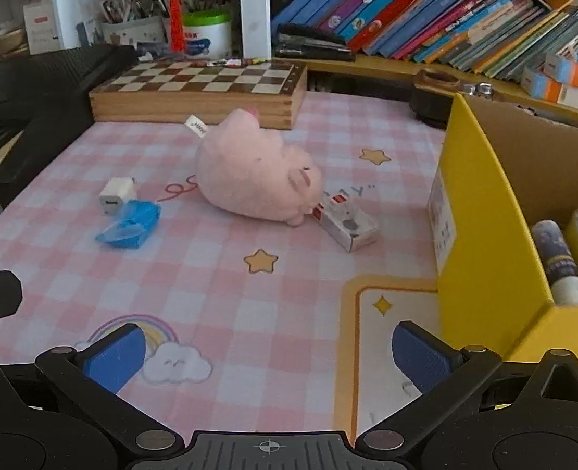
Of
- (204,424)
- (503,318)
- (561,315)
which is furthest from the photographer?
(204,424)

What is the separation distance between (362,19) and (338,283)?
485 millimetres

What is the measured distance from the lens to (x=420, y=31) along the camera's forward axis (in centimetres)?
55.7

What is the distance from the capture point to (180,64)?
536 mm

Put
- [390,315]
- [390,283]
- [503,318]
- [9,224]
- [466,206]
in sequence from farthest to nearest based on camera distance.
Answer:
1. [9,224]
2. [390,283]
3. [390,315]
4. [466,206]
5. [503,318]

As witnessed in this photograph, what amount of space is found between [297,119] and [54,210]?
0.316 meters

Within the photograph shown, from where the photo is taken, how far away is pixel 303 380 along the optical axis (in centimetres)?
22.7

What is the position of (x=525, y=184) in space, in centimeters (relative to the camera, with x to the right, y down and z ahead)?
(22.0, -4.7, 31.2)

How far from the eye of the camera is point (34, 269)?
0.285m

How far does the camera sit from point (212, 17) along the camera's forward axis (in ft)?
1.919

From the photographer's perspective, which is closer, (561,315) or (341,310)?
(561,315)

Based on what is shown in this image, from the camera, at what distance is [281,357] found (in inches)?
9.40

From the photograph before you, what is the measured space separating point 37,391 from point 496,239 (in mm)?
201

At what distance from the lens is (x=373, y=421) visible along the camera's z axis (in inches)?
8.08

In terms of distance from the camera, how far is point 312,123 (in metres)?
0.483

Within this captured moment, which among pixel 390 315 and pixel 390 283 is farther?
pixel 390 283

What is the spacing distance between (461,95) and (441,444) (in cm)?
29.0

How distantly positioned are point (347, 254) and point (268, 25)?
1.299 ft

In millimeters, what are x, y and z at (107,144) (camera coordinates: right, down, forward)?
(-228, -114, 445)

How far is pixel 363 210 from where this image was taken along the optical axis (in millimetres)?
327

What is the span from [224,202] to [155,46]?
54.1 cm

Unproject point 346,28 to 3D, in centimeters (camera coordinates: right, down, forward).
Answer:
(9.8, -34.1, 57.7)

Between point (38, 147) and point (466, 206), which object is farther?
point (38, 147)
